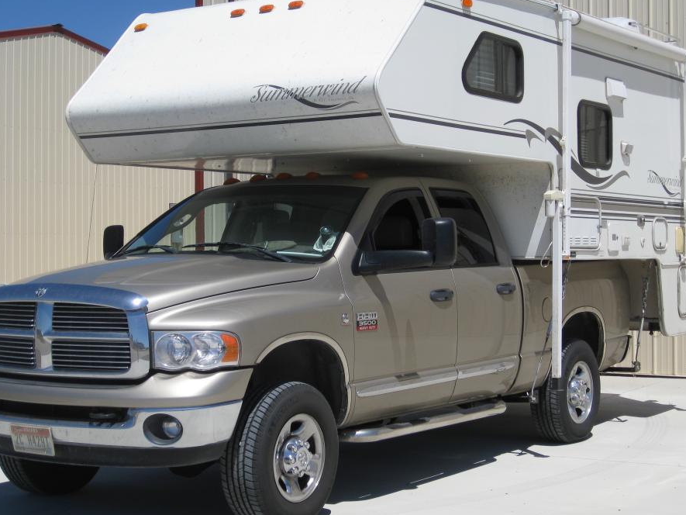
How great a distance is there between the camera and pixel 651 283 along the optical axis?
9.63 meters

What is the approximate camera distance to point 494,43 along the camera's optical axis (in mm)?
7424

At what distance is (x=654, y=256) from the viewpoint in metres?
9.31

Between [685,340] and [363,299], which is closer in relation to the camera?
[363,299]

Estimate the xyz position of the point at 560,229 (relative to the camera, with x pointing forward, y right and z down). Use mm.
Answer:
(7838, 1625, -206)

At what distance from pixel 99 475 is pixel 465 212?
3.27 metres

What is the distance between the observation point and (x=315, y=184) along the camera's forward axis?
279 inches

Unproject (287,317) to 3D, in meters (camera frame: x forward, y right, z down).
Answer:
(5.87, -0.31, 0.34)

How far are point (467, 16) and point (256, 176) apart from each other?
191 centimetres

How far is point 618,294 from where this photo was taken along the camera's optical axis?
9433 millimetres

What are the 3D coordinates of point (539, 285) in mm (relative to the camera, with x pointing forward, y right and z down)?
(8154, 1533, 214)

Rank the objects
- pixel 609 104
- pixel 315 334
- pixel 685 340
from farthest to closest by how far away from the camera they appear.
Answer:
pixel 685 340 → pixel 609 104 → pixel 315 334

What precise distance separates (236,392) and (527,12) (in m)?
3.92

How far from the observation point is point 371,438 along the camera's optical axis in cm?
643

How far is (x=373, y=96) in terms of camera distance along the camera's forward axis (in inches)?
242

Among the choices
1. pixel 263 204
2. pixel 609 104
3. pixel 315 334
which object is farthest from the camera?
pixel 609 104

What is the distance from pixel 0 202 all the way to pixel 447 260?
826 inches

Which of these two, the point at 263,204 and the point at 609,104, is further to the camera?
the point at 609,104

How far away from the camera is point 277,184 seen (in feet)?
23.8

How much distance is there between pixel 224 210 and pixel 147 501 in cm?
205

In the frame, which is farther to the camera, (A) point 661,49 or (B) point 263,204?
(A) point 661,49

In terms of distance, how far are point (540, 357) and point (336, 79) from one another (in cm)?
305

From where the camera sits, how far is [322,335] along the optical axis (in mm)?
6099
